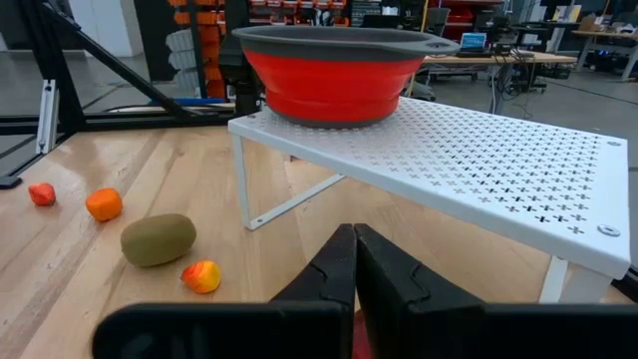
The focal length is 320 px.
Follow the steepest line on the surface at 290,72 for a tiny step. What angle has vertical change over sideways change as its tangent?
65°
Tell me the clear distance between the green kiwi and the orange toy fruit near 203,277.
3.1 cm
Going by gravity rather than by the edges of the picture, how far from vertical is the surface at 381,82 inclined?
26°
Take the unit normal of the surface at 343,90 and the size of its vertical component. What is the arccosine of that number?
65°
